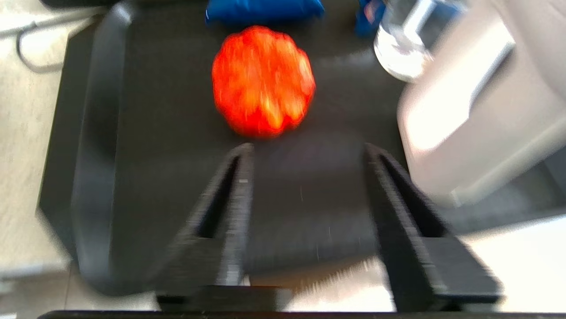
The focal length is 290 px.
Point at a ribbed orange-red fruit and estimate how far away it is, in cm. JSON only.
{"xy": [264, 85], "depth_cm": 21.6}
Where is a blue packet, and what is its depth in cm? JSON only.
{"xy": [366, 18], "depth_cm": 29.6}
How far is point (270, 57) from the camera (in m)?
0.219
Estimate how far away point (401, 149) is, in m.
0.252
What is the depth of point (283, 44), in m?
0.223
